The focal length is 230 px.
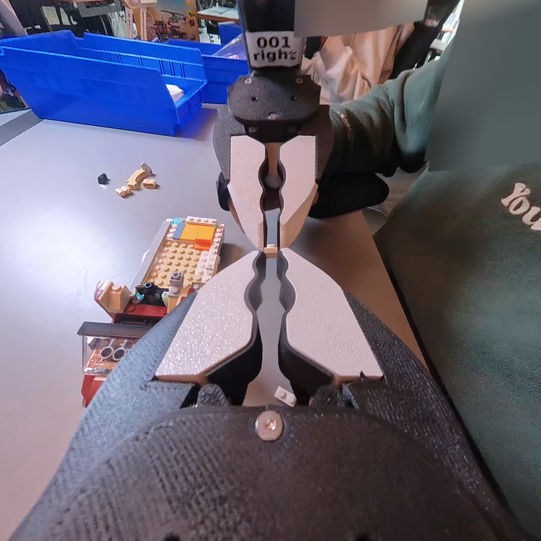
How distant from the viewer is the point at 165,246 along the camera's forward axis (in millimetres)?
233

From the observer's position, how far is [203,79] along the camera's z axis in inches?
20.26

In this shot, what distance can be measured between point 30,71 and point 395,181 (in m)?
0.646

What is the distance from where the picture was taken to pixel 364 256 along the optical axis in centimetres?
28.0

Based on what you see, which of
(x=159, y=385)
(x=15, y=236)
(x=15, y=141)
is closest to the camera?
(x=159, y=385)

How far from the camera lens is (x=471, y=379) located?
16.7 centimetres

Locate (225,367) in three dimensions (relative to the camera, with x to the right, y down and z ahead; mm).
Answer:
(-13, 28, 66)

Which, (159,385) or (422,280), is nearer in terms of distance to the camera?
(159,385)

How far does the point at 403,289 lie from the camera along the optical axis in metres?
0.238

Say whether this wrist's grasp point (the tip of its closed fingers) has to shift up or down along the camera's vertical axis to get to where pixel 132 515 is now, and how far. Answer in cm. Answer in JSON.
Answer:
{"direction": "down", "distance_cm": 5.0}

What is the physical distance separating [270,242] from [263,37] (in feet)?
0.597

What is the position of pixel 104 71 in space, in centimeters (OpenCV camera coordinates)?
(-26.2, -31.4, 35.8)

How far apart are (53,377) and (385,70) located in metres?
1.058

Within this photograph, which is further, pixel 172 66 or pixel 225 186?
pixel 172 66

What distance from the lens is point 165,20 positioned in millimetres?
979

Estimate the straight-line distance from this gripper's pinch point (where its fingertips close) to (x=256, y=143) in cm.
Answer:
9.0

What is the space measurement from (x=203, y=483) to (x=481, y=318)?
0.210 metres

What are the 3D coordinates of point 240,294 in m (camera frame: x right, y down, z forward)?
(-0.012, 0.010, 0.093)

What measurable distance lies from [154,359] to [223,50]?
0.802m

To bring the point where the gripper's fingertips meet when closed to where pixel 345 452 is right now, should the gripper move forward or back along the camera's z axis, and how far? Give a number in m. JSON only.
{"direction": "back", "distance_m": 0.098}

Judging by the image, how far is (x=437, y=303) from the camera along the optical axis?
20.1 cm

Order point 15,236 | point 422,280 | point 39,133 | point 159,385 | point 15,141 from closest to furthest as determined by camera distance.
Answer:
point 159,385 → point 422,280 → point 15,236 → point 15,141 → point 39,133

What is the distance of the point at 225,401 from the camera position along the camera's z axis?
57 millimetres

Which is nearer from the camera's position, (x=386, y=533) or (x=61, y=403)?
(x=386, y=533)

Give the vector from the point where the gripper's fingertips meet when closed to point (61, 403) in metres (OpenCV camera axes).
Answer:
(-0.146, 0.102, 0.014)

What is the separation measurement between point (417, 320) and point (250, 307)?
19.5 centimetres

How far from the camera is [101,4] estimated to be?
7.750 feet
